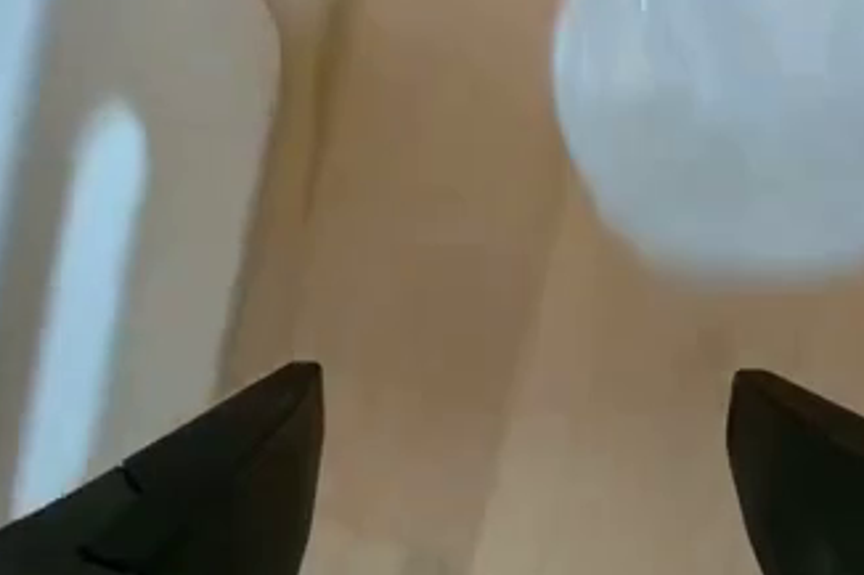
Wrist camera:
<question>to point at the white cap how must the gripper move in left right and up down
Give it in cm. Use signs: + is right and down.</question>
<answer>(2.3, -4.6)</answer>
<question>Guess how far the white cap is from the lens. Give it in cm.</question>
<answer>8.5</answer>
